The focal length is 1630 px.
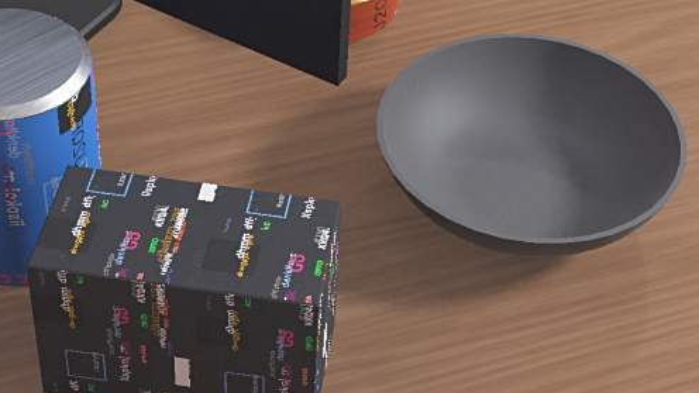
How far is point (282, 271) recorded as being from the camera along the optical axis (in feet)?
2.165

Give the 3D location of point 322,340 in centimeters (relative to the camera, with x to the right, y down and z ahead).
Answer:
(-1.2, 6.0, 68.8)

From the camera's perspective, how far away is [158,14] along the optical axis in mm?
906

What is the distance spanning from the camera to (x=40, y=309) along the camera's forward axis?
67.4cm

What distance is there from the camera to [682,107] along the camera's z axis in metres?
0.869

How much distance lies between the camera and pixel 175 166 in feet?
2.688

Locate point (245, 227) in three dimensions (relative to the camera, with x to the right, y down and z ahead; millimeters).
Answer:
(-43, 13, 677)

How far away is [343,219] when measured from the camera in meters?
0.798

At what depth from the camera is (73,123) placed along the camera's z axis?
0.704 m

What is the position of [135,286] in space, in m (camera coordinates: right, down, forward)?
(-0.085, 0.036, 0.655)

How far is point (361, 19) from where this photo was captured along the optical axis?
0.880 meters

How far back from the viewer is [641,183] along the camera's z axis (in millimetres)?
801
